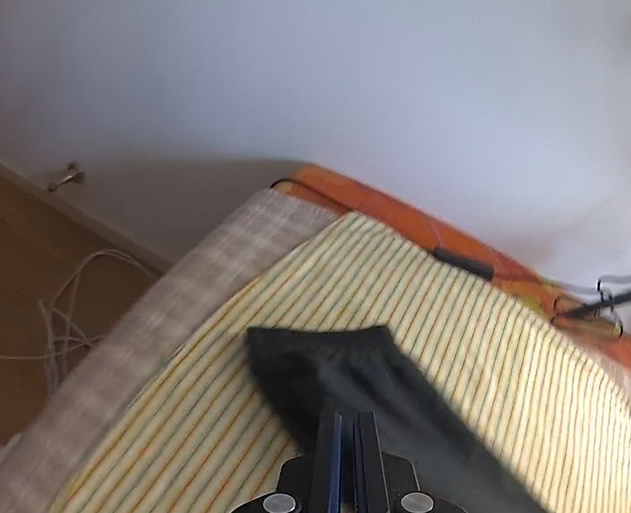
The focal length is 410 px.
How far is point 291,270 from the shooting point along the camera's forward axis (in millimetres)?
331

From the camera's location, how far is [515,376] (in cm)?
30.1

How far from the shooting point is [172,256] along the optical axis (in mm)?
732

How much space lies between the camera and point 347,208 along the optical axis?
1.423 feet

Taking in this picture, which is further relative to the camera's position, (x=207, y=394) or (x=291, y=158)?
(x=291, y=158)

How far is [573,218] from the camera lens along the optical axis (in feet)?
1.283

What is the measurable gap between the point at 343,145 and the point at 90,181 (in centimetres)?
54.4

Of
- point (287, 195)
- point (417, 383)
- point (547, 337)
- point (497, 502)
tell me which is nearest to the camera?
point (497, 502)

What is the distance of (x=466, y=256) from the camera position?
16.26 inches

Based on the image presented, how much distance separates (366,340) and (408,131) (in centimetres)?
25.9

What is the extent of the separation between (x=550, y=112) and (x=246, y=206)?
12.87 inches

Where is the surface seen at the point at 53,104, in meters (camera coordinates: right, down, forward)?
(-0.518, -0.318, 0.637)

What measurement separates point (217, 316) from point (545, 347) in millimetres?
301

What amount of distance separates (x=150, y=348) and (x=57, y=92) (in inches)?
26.08

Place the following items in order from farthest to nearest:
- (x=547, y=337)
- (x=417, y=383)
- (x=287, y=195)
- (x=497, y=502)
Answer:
(x=287, y=195) → (x=547, y=337) → (x=417, y=383) → (x=497, y=502)

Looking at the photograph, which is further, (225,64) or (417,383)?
(225,64)

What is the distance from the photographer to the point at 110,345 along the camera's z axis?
0.813ft

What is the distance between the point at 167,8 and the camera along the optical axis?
44.8 cm

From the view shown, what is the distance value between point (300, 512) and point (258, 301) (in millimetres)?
235

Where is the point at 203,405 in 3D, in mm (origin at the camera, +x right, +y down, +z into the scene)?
(-69, 88, 226)

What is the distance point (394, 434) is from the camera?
0.221 meters

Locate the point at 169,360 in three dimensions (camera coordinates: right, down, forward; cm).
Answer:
(-9.5, 6.4, 24.3)

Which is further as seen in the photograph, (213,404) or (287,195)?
(287,195)
